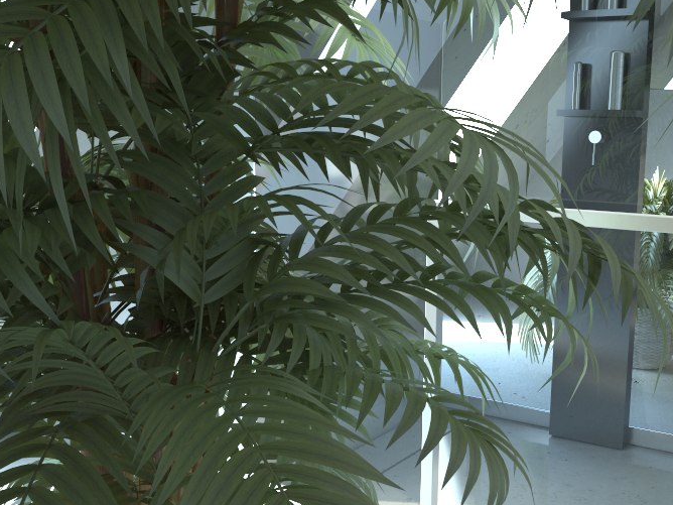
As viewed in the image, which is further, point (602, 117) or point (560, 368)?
point (602, 117)

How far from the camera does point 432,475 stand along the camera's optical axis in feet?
6.48

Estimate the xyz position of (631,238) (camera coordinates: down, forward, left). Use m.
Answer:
(-0.03, 1.79, -0.60)

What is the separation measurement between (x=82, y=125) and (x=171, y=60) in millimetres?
262

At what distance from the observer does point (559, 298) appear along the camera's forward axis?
6.20 feet

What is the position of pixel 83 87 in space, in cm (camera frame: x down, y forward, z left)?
(-11, 60, 16)

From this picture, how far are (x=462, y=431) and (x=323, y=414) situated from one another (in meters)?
0.15

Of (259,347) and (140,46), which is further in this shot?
(259,347)

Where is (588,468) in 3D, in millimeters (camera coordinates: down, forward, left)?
(466, 1892, -545)

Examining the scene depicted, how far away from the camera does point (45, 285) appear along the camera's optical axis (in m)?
0.78

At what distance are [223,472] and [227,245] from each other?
0.28 meters

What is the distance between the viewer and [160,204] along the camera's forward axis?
79cm

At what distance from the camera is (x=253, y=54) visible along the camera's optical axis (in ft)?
3.14

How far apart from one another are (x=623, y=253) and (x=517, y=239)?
1.10 metres

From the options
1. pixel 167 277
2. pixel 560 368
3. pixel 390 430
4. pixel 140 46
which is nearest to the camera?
pixel 140 46

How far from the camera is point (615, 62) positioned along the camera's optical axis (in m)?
1.77

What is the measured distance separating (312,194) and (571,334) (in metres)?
1.44

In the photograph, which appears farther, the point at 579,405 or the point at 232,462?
the point at 579,405

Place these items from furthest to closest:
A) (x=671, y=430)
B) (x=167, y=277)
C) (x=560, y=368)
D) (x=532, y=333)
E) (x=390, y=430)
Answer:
1. (x=390, y=430)
2. (x=532, y=333)
3. (x=671, y=430)
4. (x=560, y=368)
5. (x=167, y=277)

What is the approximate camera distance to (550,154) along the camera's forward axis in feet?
6.12

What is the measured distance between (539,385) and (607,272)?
299mm

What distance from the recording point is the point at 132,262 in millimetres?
952

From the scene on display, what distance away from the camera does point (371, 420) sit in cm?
221
